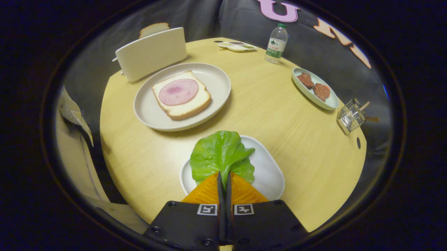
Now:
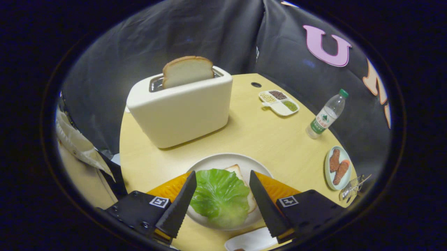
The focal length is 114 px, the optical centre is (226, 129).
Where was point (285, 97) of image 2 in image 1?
[243, 44]
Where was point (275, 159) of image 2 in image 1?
[232, 72]
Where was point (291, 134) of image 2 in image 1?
[248, 60]
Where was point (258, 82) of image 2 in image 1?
[221, 40]
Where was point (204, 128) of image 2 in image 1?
[167, 61]
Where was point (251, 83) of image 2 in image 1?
[214, 41]
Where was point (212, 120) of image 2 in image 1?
[172, 54]
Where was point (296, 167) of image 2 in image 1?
[257, 78]
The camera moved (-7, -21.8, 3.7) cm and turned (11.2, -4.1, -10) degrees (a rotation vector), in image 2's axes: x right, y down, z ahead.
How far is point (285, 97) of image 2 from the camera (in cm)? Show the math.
Same point in image 1: (243, 44)
Lens distortion: too large to triangulate
Estimated depth ≈ 45.5 cm
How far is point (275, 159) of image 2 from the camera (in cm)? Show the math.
Same point in image 1: (232, 72)
Lens distortion: too large to triangulate
Estimated depth ≈ 29.0 cm
